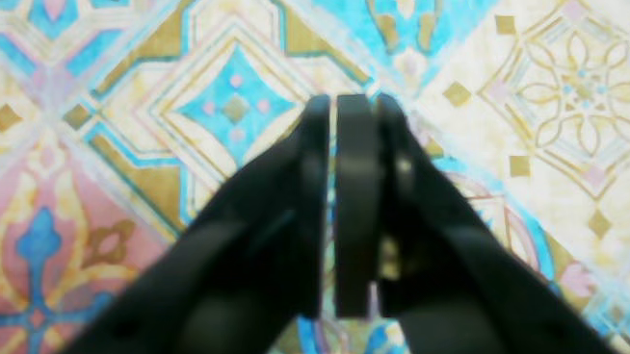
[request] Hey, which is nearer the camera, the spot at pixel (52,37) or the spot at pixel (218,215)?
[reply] the spot at pixel (218,215)
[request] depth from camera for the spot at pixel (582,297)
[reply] 0.169 m
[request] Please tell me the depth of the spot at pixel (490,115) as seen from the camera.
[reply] 0.182 m
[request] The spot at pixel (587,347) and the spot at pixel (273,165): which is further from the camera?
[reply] the spot at pixel (273,165)
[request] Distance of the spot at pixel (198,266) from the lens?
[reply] 0.074 m
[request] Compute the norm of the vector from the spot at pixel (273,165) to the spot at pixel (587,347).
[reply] 0.058 m
